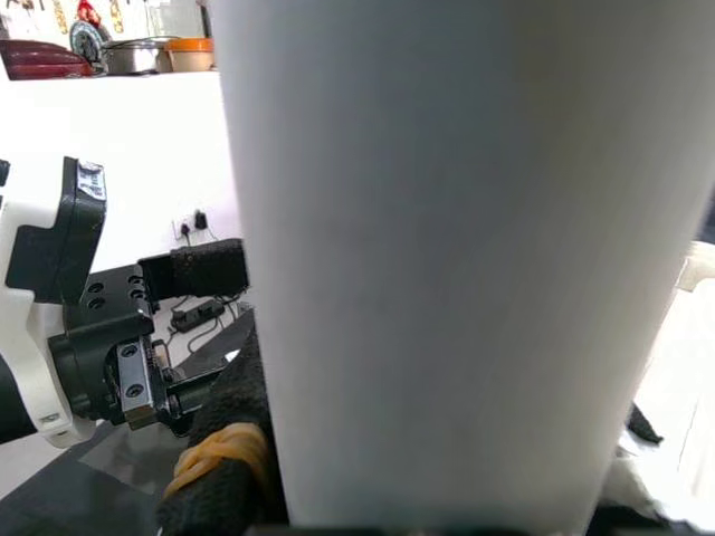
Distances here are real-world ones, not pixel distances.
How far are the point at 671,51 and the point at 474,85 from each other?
18 mm

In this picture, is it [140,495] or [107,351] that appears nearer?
[107,351]

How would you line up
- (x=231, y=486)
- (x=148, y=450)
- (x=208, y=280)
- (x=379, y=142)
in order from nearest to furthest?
1. (x=379, y=142)
2. (x=231, y=486)
3. (x=208, y=280)
4. (x=148, y=450)

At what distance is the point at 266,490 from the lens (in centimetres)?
6.8

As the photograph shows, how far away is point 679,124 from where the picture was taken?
44 millimetres

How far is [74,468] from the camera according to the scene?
0.251 m

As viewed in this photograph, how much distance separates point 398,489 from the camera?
60 millimetres

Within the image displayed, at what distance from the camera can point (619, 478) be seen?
6.6cm

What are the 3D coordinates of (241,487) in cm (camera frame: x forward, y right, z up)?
(6.5, -1.6, -3.2)

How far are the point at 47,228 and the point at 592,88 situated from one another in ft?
0.447

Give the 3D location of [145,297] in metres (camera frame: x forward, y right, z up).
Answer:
(0.173, -0.081, -0.014)

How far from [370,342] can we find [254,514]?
0.035m

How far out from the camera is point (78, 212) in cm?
12.9

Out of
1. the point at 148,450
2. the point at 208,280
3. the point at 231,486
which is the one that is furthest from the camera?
the point at 148,450

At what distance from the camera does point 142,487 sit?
0.783 ft

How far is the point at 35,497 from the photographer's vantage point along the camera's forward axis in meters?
0.234

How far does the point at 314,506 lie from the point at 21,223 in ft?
0.359

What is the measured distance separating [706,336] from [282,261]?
0.356 metres

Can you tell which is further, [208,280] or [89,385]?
[208,280]

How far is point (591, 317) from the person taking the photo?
1.91 inches

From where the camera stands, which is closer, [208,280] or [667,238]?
[667,238]

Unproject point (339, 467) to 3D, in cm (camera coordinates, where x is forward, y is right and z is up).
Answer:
(6.1, -0.2, -2.8)

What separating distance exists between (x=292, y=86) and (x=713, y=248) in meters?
0.504
